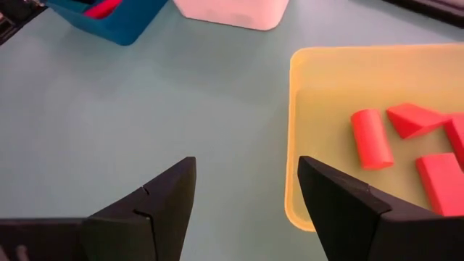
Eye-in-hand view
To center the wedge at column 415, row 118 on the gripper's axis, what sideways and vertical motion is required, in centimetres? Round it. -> 19cm right and 2cm down
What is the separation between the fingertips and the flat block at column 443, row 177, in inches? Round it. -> 9in
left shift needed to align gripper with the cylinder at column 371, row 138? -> No
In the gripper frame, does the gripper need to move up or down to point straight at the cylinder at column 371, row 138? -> Down
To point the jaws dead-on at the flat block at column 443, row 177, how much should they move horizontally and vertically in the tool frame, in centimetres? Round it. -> 20cm right and 7cm down
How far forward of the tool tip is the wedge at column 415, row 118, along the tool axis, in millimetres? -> 142mm
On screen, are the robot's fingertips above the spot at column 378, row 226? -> Yes
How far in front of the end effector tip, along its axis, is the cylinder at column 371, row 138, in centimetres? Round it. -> 14cm
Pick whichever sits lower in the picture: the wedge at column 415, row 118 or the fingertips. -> The fingertips
